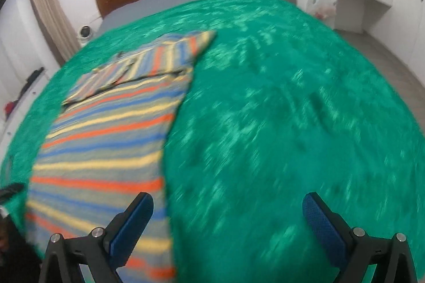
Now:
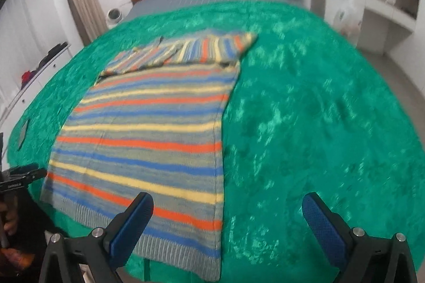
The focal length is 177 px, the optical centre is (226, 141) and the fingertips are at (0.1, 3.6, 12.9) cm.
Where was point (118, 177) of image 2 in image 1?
[79, 218]
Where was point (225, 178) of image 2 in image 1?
[170, 221]
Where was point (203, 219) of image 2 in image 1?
[154, 268]
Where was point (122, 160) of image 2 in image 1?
[79, 201]
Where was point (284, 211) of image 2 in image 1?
[242, 259]
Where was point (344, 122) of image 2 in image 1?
[323, 124]
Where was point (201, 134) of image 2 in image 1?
[141, 169]
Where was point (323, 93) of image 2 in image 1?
[293, 89]
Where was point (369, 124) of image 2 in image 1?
[356, 123]
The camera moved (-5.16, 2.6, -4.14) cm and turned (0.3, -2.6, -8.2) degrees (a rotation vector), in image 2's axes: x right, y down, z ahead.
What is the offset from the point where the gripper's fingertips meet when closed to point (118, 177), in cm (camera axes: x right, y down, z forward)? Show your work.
Match in image 1: (79, 218)
Lens distortion: too large to triangulate
Estimated depth ≈ 19.3 cm
Right of the camera ≈ -13.8 cm
Down from the camera ≈ 4.6 cm
From the fingertips = (right, down, depth) − fingertips = (-13.8, 4.6, 19.3) − (0.1, 3.6, 12.9) = (-13.9, 1.0, 6.4) cm
Between the fingers? no
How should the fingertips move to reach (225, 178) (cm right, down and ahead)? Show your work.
Match in image 1: (170, 221)
Lens distortion: too large to triangulate
Estimated depth ≈ 18.2 cm
Right of the camera = (x − centre x) × depth / focal length = (225 − 226) × 18.2 / 177 = -0.1 cm
Down from the camera = (y − centre y) × depth / focal length = (178 − 141) × 18.2 / 177 = 3.8 cm
From the fingertips = (right, down, depth) − fingertips = (-0.1, 3.8, 18.2) − (0.1, 3.6, 12.9) = (-0.2, 0.2, 5.3) cm
Between the fingers? no
